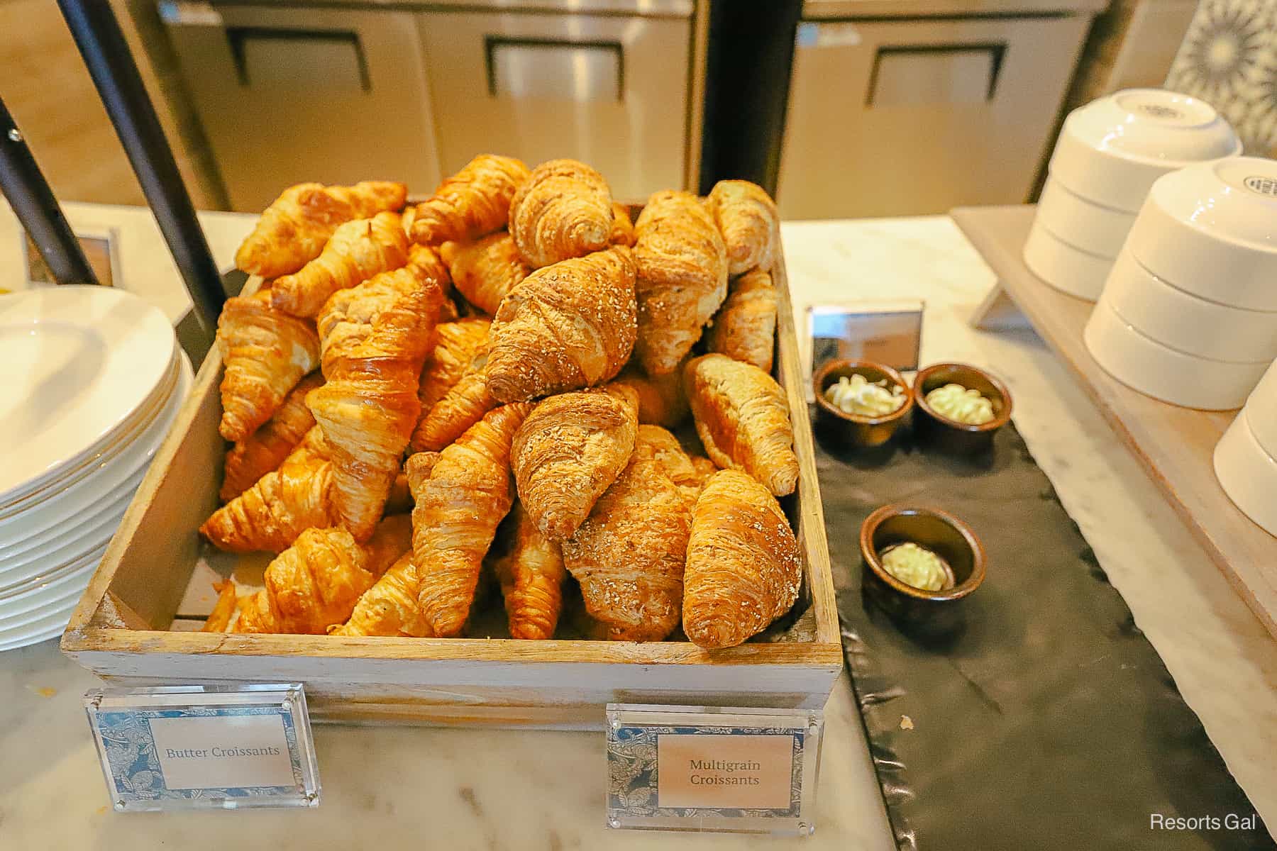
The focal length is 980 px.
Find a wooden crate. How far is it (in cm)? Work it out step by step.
Location: (432, 662)
Edge pixels: (87, 598), (834, 637)
Apparent span = √((834 - 87)² + (637 - 598)²) = 748 px
Actual span ≈ 33.9 cm
Distance = focal length × actual span / apparent span = 980 × 33.9 / 748 = 44.4 cm
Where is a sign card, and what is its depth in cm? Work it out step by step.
Location: (204, 745)
Edge pixels: (95, 740), (312, 753)
Apparent span = √((312 - 95)² + (753 - 740)²) = 217 px
Actual span ≈ 9.9 cm
Distance = focal length × actual span / apparent span = 980 × 9.9 / 217 = 44.7 cm
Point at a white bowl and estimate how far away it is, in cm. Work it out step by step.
Location: (1136, 143)
Edge pixels: (1048, 166), (1227, 123)
Apparent span = √((1227 - 1048)² + (166 - 123)²) = 184 px
Actual span ≈ 11.6 cm
Distance = focal length × actual span / apparent span = 980 × 11.6 / 184 = 61.8 cm
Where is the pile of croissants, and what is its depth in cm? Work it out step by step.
Location: (507, 410)
Edge pixels: (226, 410), (788, 415)
Apparent span = √((788 - 226)² + (415 - 410)²) = 562 px
Actual span ≈ 29.3 cm
Distance = focal length × actual span / apparent span = 980 × 29.3 / 562 = 51.1 cm
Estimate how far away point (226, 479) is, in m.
0.55
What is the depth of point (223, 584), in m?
0.53
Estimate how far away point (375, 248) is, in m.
0.57
